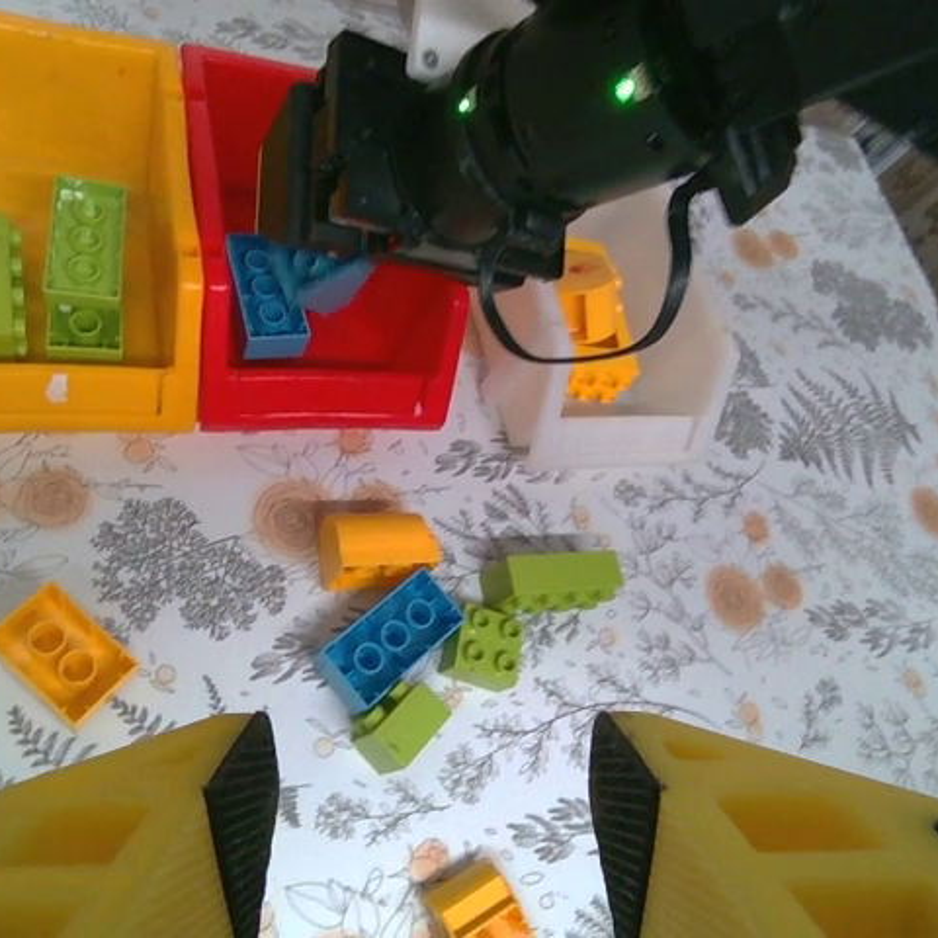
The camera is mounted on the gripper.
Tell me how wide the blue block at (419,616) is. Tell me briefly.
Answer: My estimate is 30 mm.
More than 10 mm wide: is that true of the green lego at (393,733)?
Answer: Yes
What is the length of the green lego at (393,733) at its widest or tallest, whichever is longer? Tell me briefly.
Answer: close to 38 mm
